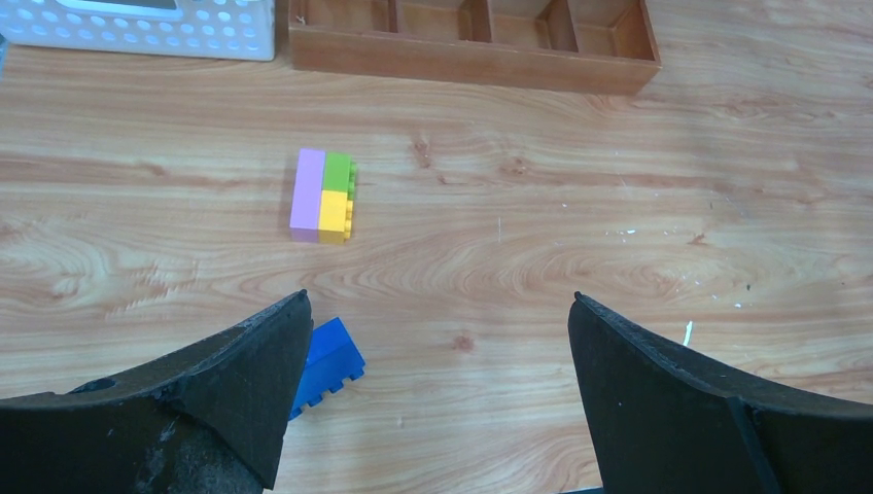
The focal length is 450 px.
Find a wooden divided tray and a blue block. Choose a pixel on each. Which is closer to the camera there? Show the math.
Wooden divided tray: at (344, 30), depth ~ 35.9 cm
Blue block: at (335, 360), depth ~ 29.6 cm
Comparison: 29.6 < 35.9
Closer: blue block
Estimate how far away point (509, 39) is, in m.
0.45
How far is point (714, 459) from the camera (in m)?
0.07
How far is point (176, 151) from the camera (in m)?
0.35
